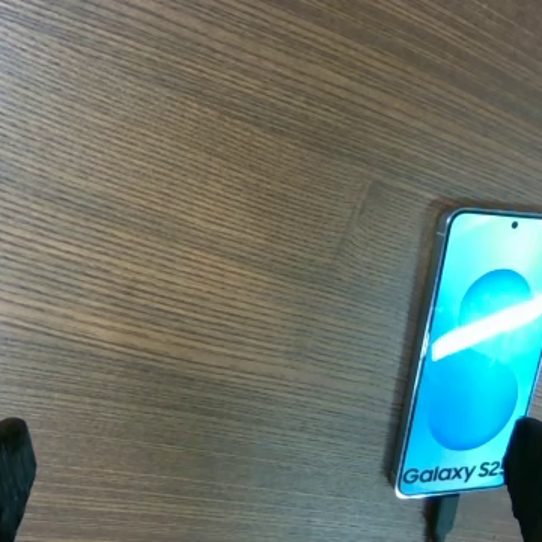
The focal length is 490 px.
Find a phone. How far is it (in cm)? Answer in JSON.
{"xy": [505, 247], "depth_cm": 22.2}
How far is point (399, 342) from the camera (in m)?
0.228
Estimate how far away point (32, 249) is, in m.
0.175
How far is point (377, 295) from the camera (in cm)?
21.9
